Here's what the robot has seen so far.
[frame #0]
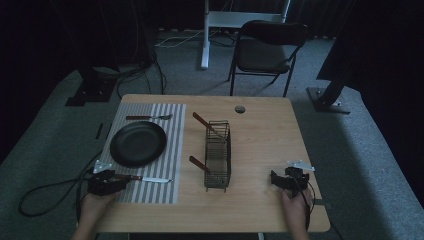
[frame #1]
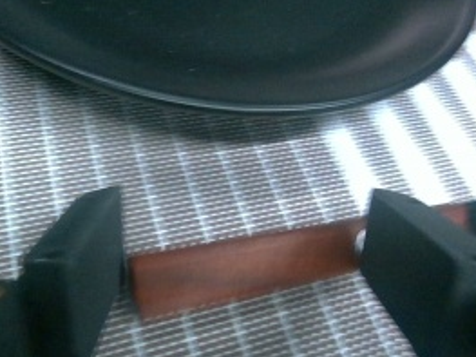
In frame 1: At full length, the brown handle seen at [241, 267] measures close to 5.6 centimeters.
